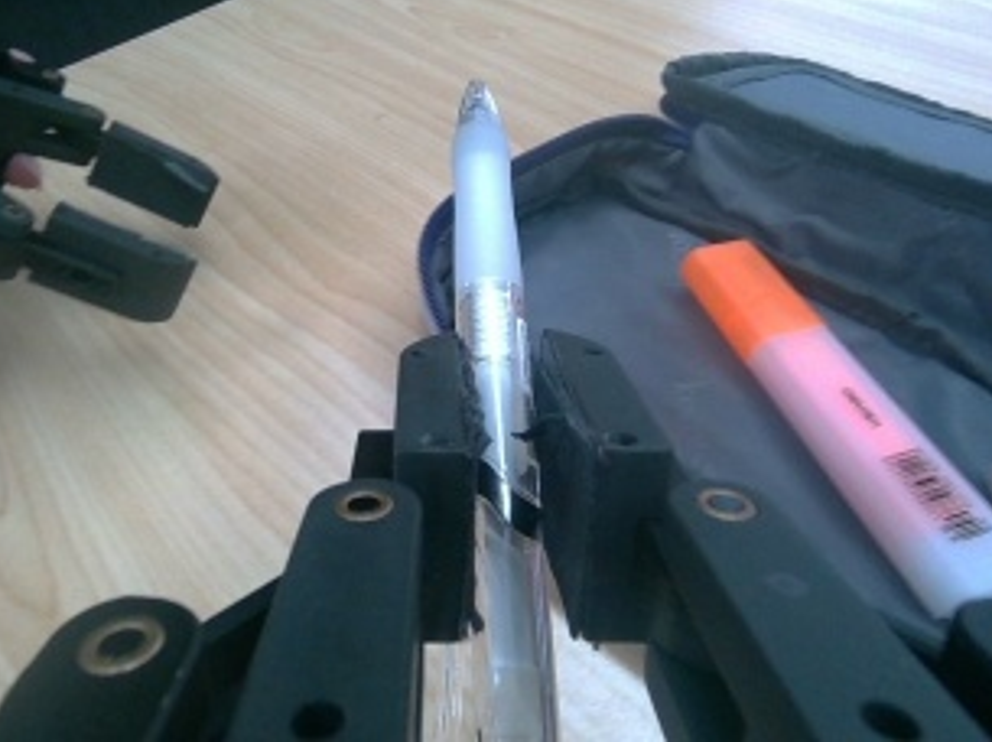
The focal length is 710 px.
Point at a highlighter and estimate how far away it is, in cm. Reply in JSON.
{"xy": [961, 558], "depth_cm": 14.9}
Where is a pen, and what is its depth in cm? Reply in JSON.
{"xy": [512, 597], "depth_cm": 8.3}
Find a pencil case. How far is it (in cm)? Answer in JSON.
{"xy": [941, 222], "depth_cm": 20.5}
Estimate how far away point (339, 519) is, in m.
0.067
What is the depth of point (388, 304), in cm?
24.4
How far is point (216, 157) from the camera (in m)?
0.316
